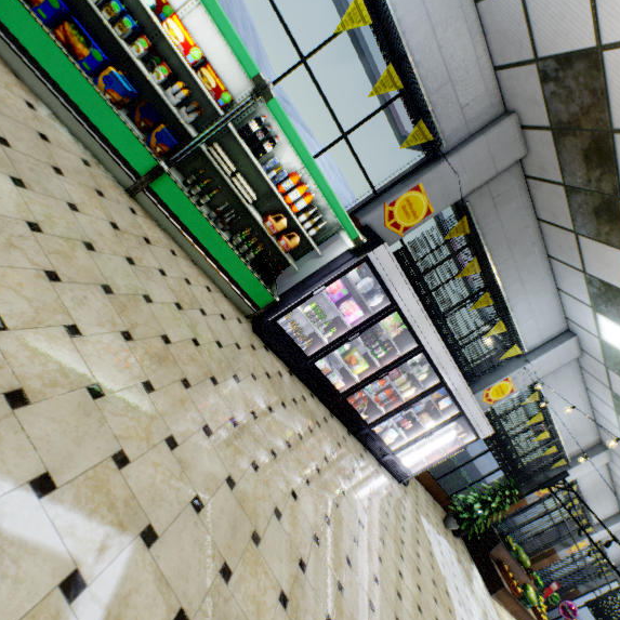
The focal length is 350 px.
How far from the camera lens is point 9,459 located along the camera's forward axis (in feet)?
5.17

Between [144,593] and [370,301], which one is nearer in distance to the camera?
[144,593]

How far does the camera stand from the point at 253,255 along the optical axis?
16.1ft

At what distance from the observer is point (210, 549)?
223cm

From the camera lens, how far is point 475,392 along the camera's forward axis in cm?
790

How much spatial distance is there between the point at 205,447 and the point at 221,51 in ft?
14.7

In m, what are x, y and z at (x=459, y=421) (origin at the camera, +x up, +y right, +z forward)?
(-2.51, 3.38, 7.76)

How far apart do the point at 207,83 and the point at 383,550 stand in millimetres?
6319

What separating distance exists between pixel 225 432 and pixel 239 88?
4.15 m

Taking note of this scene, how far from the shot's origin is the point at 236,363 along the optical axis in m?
4.07

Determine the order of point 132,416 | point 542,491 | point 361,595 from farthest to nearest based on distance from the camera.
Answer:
1. point 542,491
2. point 361,595
3. point 132,416

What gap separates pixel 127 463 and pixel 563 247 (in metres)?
7.08

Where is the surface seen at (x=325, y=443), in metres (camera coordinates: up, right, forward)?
(-1.94, 0.23, 5.06)

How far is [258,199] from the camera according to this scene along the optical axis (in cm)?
513

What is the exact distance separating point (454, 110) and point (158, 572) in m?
6.23

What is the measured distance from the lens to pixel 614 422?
844cm

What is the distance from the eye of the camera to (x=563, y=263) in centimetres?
629

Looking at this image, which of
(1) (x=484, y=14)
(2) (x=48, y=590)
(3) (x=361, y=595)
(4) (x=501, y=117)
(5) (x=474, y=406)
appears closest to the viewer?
(2) (x=48, y=590)

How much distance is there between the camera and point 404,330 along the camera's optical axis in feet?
20.1

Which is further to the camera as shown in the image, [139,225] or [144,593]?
[139,225]

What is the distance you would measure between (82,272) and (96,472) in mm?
1532

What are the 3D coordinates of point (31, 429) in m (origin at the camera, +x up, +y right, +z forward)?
(-0.58, -1.35, 1.73)

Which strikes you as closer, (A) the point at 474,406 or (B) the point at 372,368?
(B) the point at 372,368
